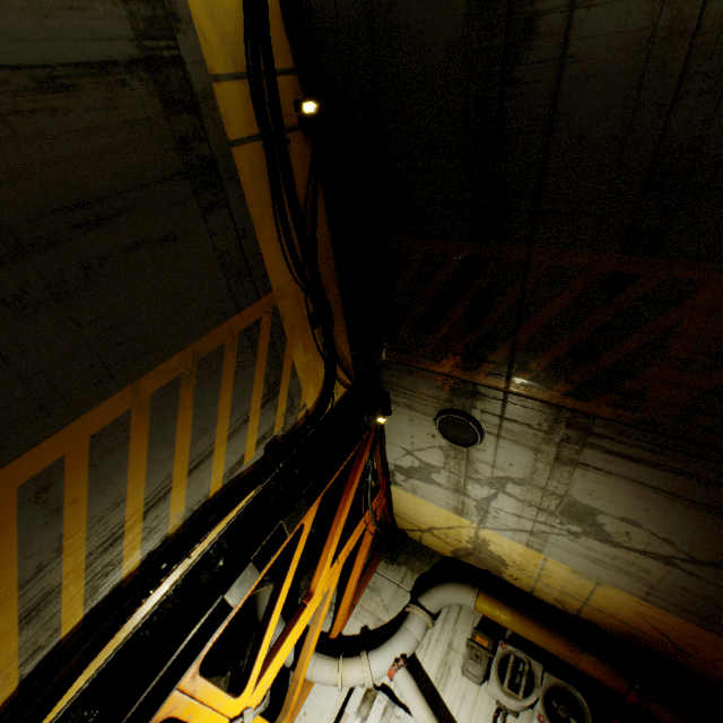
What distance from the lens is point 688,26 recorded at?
99.1 inches

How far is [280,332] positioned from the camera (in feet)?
13.3

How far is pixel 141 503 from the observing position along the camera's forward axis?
10.2 ft

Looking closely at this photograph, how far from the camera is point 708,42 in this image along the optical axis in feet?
8.24

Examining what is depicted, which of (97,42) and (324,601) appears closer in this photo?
(97,42)

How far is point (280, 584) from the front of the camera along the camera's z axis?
551cm

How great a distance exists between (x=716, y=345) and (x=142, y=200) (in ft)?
16.9

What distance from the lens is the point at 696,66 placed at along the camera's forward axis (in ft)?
8.52

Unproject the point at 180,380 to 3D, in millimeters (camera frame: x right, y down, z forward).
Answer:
(-1565, 161, 3121)

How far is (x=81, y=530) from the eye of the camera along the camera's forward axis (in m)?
2.73

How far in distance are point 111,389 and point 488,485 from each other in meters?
6.08

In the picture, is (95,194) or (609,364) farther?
(609,364)

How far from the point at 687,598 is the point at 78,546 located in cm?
806

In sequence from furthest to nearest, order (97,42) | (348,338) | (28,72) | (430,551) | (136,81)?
1. (430,551)
2. (348,338)
3. (136,81)
4. (97,42)
5. (28,72)

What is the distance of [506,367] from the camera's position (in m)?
4.93

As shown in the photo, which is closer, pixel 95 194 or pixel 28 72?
pixel 28 72

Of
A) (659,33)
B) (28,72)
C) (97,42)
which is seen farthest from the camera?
(659,33)

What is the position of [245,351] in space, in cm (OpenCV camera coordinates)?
(-118, -10, 367)

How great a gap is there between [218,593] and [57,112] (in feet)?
15.4

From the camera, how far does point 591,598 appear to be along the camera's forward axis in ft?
22.7

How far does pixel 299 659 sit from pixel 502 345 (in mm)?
7002

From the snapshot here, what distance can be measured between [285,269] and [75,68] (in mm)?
2091

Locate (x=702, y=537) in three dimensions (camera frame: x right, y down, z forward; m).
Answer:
(4.55, 2.35, 4.83)
